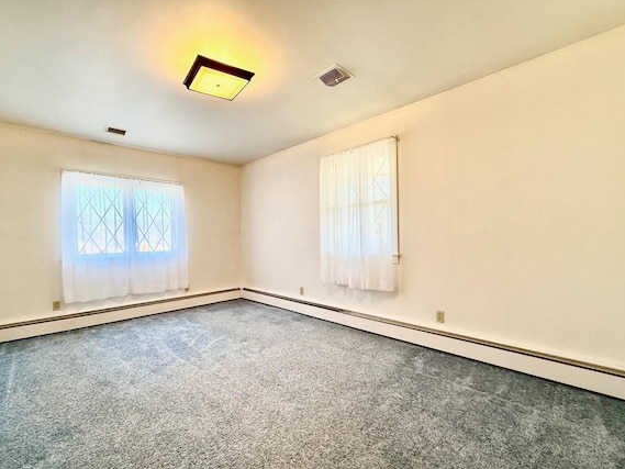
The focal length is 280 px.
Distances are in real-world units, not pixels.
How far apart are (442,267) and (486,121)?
4.63 ft

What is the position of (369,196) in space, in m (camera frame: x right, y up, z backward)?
(0.67, 0.45, -3.41)

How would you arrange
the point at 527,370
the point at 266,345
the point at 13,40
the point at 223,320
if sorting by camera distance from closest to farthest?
the point at 13,40 → the point at 527,370 → the point at 266,345 → the point at 223,320

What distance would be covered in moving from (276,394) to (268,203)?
3.41m

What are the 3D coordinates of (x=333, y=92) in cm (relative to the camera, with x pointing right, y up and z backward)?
(20, 140, -285)

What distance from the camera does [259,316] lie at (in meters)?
4.03

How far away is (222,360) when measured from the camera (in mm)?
2568

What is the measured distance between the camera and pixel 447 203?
2.90 m

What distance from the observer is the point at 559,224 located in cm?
233

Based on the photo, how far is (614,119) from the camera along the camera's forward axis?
7.06ft

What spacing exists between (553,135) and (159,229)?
4.82 m

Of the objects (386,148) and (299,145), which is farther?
(299,145)

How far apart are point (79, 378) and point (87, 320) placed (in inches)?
70.0

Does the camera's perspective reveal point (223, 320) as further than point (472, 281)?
Yes

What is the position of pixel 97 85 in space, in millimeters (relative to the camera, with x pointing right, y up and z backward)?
(-1970, 1358, -2511)

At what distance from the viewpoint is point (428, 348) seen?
9.53 feet

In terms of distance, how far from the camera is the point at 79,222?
359cm

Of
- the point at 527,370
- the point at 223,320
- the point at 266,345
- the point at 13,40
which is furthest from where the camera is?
the point at 223,320

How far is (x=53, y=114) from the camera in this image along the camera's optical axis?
3.02m

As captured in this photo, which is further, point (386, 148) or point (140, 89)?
point (386, 148)

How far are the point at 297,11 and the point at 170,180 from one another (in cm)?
359

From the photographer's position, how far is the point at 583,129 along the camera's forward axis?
7.39 feet

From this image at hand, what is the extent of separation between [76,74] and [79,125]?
4.30 feet
